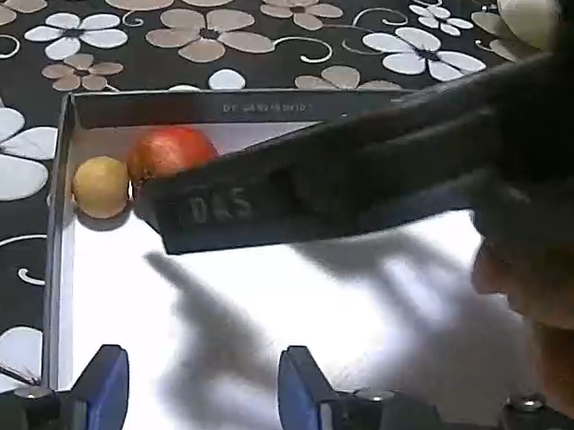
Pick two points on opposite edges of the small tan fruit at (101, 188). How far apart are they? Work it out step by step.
Real size ≈ 2.4 cm
Endpoints: (101, 156), (101, 219)
Apparent size = 219 - 156 = 63 px
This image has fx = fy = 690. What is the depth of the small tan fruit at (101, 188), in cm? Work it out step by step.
Depth = focal length × real size / apparent size = 690 × 2.4 / 63 = 26.3 cm
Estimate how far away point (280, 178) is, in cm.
13.0
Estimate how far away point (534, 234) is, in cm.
12.4
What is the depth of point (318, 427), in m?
0.102
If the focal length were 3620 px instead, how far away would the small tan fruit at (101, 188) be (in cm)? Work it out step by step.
Depth = focal length × real size / apparent size = 3620 × 2.4 / 63 = 137.9 cm
